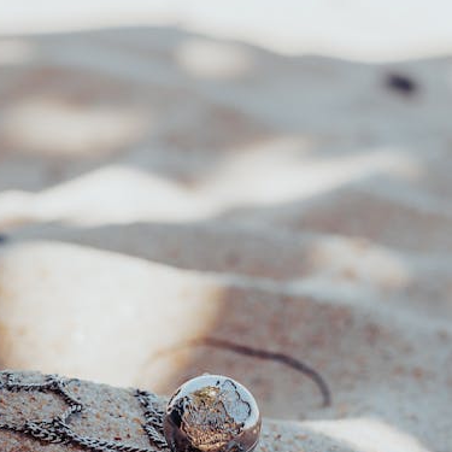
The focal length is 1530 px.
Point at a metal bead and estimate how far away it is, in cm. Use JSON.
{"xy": [212, 421], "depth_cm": 26.7}
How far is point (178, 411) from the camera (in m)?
0.269
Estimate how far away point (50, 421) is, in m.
0.287
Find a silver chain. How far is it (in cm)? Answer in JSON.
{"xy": [157, 451], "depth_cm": 28.6}
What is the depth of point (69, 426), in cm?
28.7
